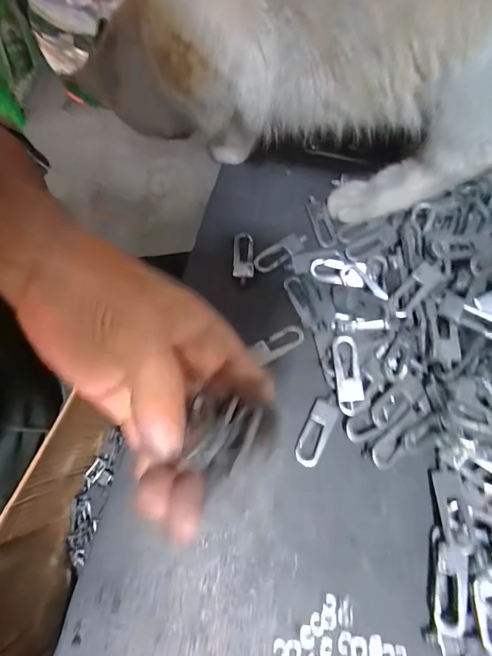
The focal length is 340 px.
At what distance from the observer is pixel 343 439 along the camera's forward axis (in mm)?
206

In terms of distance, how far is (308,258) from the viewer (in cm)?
24.7

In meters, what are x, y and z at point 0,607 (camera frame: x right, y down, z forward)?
(-0.206, 0.235, 0.289)

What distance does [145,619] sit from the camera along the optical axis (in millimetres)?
180

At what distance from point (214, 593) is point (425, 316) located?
20.0 cm

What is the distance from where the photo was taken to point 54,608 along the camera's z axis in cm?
35.3

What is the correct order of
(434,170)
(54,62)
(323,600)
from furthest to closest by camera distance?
(54,62) → (434,170) → (323,600)

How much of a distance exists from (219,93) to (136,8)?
9.0cm

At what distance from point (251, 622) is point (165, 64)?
318 millimetres

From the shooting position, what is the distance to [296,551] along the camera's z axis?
19.0cm

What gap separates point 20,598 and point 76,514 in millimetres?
100

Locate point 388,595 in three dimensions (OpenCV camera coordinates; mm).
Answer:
(75, 142, 182)

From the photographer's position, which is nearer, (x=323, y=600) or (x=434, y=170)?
(x=323, y=600)

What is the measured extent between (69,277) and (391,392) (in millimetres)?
187

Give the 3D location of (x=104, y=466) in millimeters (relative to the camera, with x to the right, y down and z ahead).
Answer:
(-173, 169, 420)

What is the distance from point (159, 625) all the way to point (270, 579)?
2.43 inches

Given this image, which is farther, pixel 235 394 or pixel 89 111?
pixel 89 111

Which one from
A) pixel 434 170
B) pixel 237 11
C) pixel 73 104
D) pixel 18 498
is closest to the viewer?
pixel 237 11

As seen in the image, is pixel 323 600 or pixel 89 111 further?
pixel 89 111

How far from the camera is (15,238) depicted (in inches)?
6.52

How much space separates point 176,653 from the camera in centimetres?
17.5

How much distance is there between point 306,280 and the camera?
0.243 metres

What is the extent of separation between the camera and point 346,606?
7.15 inches
